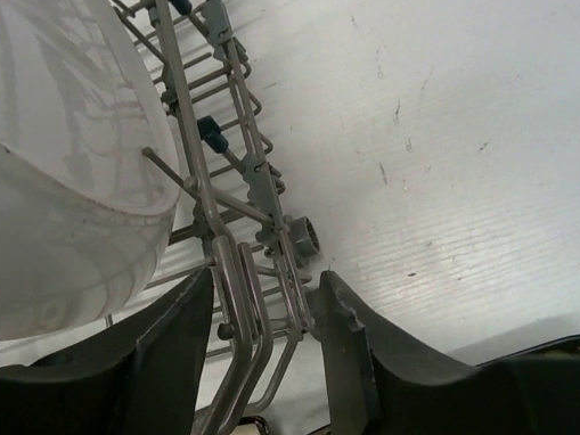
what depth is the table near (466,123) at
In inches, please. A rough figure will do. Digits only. 11
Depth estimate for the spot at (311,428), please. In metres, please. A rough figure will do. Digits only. 0.28
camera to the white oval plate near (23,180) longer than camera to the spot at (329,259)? No.
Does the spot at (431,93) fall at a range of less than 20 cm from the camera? No.
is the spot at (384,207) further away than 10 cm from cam Yes.
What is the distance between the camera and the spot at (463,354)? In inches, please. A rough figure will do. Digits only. 10
